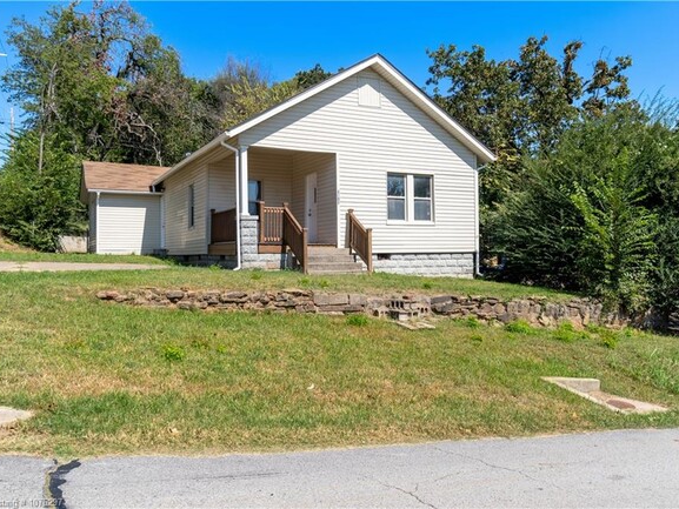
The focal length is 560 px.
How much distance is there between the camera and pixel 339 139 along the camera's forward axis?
1557cm

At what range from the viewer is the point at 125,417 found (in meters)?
4.95

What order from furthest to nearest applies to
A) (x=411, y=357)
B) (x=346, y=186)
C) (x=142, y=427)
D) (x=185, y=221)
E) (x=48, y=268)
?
(x=185, y=221) > (x=346, y=186) > (x=48, y=268) > (x=411, y=357) > (x=142, y=427)

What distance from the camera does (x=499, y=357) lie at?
27.4 ft

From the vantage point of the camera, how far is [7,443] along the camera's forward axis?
4.24m

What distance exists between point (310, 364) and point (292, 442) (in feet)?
7.13

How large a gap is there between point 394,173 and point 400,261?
8.48 feet

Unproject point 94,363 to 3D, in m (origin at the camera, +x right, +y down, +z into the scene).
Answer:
(-2.71, 1.21, 6.15)

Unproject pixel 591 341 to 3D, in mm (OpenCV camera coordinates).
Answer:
(4592, 1589, 10346)

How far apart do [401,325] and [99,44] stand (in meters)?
30.8

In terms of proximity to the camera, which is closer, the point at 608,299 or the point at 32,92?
the point at 608,299

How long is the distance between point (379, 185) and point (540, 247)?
15.7ft

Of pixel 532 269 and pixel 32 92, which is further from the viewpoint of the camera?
pixel 32 92

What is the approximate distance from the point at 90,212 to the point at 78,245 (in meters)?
1.75

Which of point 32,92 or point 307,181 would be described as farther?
point 32,92

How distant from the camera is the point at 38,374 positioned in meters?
5.67

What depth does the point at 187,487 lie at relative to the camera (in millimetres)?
3750

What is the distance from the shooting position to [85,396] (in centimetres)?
530

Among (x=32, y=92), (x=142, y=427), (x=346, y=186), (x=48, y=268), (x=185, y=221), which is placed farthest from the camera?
(x=32, y=92)

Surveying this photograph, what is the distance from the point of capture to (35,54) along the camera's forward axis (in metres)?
32.4

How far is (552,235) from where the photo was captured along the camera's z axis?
1541cm

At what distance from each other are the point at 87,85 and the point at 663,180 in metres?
27.7

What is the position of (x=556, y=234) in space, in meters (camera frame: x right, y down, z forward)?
(5.87, -0.54, 15.37)
